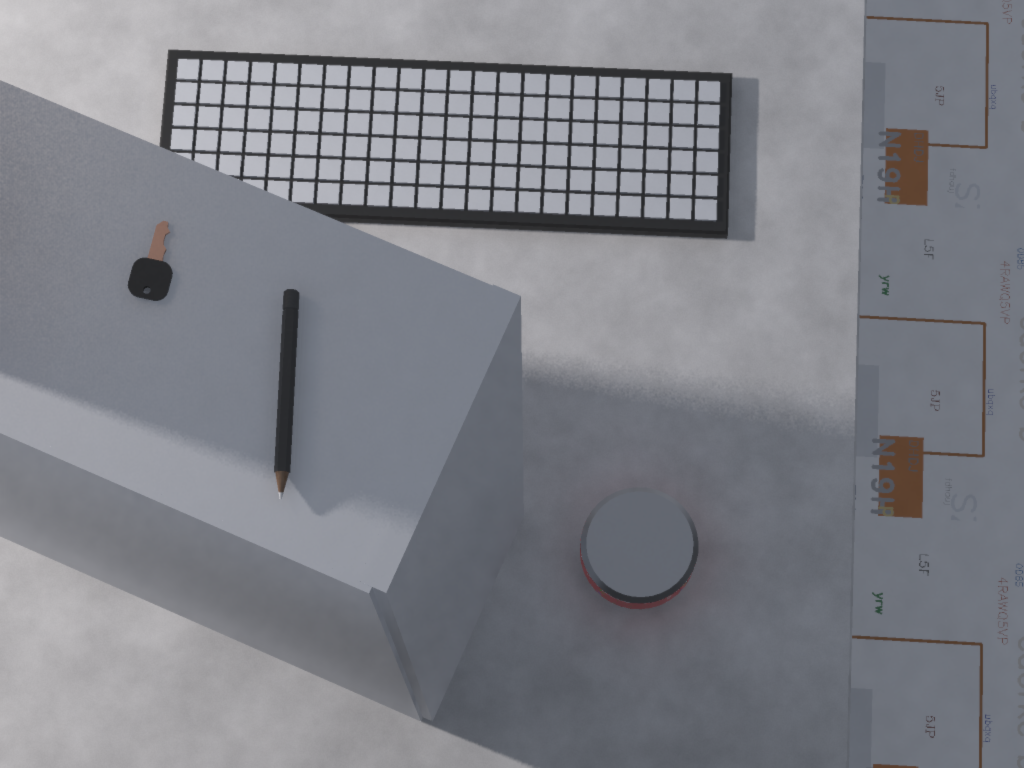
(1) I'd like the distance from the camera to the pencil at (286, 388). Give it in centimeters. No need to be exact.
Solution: 118
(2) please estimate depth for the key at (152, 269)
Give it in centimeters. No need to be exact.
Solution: 120
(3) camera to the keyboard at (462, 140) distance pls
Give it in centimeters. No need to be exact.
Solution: 181
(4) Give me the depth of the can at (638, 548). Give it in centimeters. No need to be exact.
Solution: 171
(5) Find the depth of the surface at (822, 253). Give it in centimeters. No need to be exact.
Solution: 180
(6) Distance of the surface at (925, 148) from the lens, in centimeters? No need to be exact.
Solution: 247
